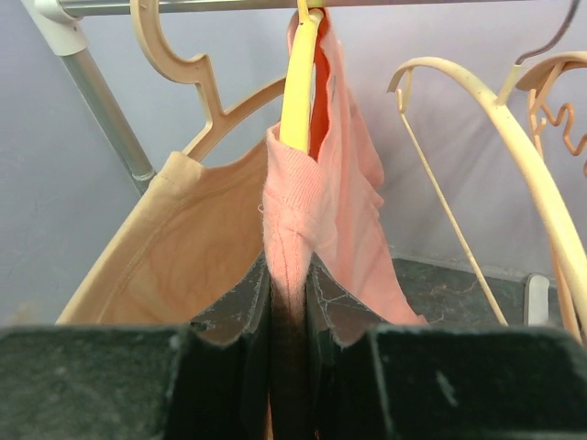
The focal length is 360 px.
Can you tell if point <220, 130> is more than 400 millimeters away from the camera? No
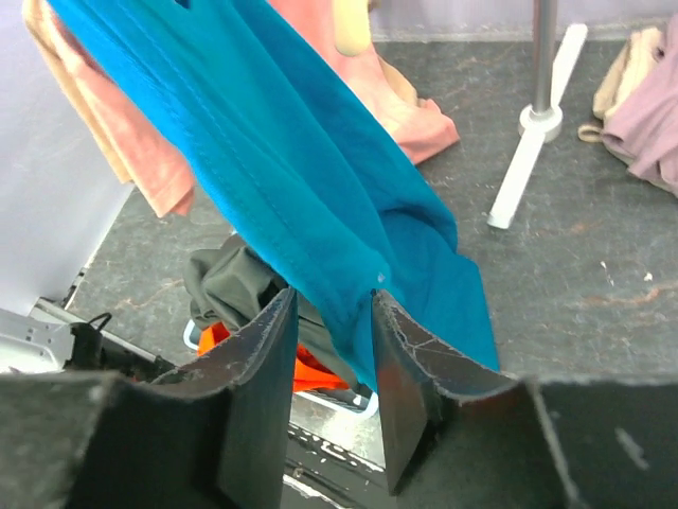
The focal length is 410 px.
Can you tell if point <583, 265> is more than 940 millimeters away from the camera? No
